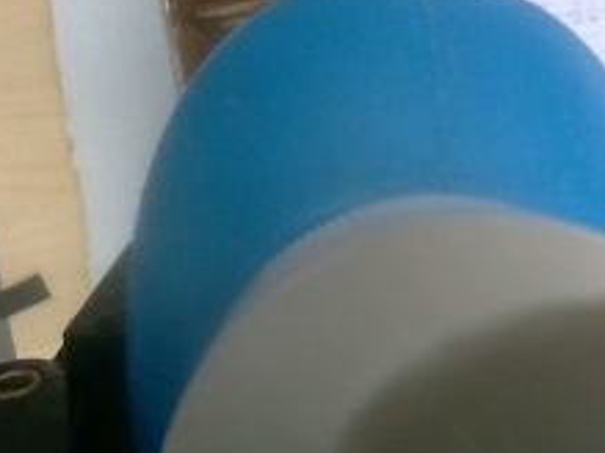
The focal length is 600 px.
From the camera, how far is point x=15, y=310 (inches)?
18.4 in

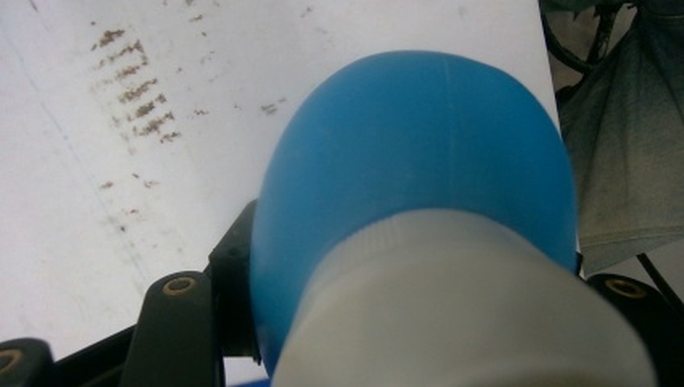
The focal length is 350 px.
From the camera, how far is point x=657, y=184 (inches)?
12.7 in

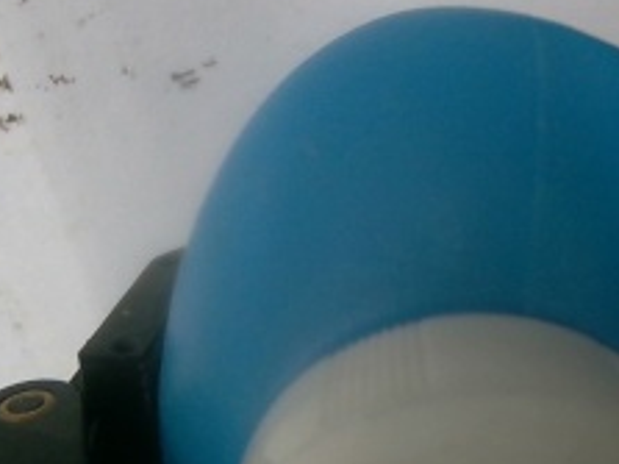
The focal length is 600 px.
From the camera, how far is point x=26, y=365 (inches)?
9.6 in

